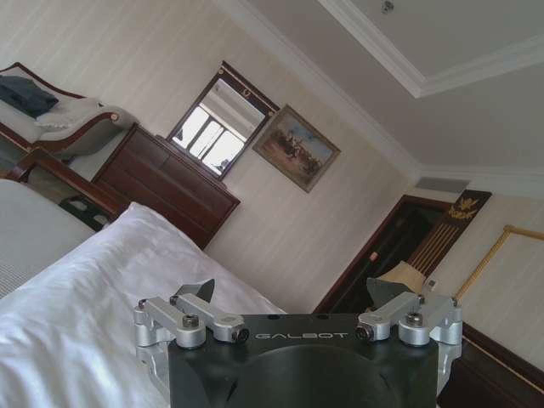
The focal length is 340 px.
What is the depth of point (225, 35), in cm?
337.1
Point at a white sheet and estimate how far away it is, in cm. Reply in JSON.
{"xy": [66, 342], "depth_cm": 55.7}
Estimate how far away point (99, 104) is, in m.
3.148
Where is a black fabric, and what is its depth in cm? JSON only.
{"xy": [19, 93], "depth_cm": 257.5}
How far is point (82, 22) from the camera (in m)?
3.100
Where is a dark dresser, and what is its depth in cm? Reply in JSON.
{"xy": [146, 172], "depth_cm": 295.3}
